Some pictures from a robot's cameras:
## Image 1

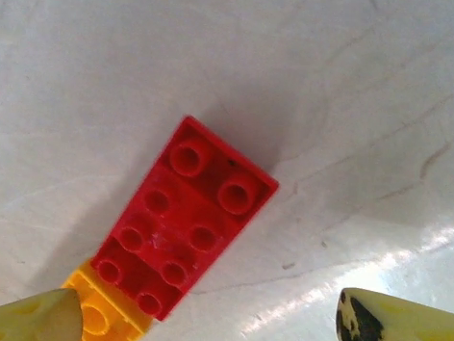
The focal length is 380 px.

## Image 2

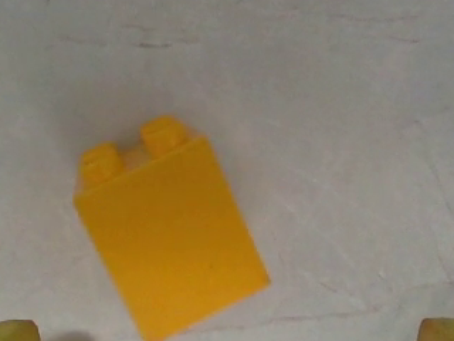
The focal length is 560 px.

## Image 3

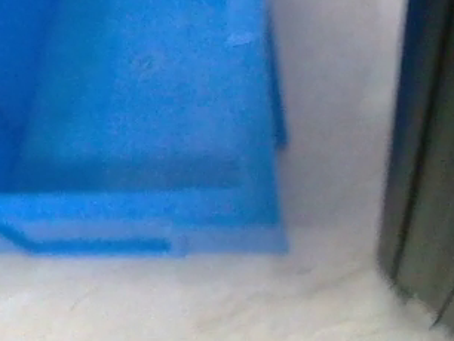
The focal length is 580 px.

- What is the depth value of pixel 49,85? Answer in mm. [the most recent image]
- 309 millimeters
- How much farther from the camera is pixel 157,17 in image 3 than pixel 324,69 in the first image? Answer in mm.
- 215 millimeters
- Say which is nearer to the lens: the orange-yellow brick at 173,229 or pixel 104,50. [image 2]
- The orange-yellow brick at 173,229
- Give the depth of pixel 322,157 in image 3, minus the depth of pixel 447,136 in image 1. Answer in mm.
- 165 millimeters
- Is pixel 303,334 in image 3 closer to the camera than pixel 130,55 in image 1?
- Nope
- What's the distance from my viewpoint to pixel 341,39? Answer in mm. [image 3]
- 295 millimeters
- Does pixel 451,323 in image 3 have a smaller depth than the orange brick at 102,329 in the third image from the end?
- Nope
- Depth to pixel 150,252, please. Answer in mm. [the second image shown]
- 121 millimeters
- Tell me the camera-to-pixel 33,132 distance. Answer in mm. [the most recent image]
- 294 millimeters
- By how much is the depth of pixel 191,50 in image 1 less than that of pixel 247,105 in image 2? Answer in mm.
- 40 millimeters
